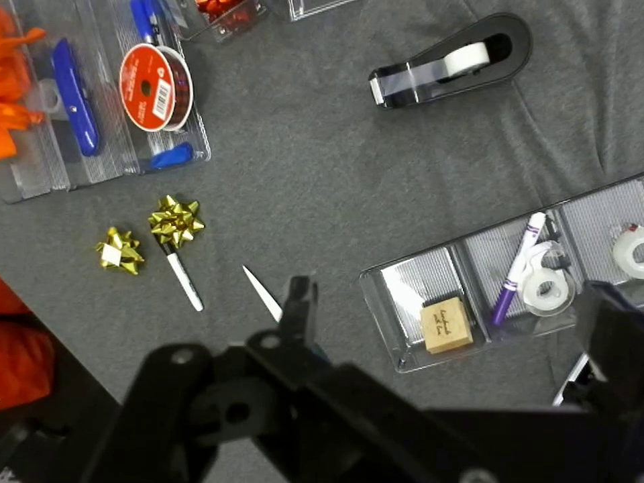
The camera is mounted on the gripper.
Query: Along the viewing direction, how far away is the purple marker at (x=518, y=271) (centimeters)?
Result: 55.0 cm, roughly.
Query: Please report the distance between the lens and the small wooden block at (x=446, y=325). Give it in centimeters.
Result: I'd say 55.5 cm.
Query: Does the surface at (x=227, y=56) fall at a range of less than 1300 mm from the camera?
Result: yes
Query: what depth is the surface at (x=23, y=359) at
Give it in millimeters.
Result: Roughly 1667 mm from the viewpoint.
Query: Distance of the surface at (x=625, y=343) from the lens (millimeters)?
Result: The surface at (x=625, y=343) sits about 128 mm away.
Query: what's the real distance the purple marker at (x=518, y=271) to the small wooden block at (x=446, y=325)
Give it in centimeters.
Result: I get 10.4 cm.
